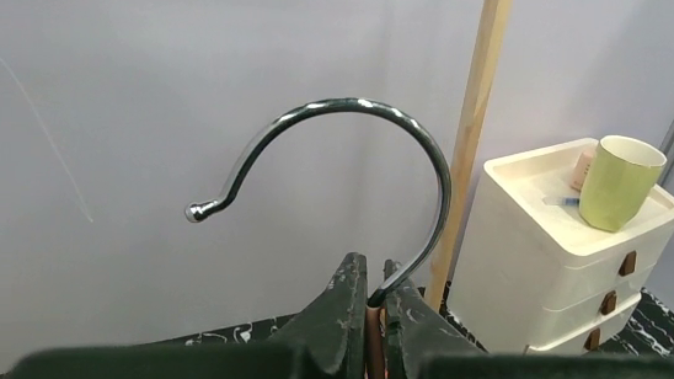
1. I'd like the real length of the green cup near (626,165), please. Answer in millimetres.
128 mm
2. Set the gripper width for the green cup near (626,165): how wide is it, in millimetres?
80 mm
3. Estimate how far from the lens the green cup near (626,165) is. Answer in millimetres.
589 mm
